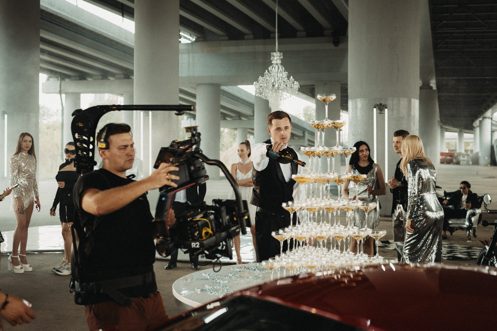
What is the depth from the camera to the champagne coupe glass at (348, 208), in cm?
304.8
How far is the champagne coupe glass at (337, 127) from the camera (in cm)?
309.6
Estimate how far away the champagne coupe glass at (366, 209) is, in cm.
305.0
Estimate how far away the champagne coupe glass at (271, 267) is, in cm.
308.9
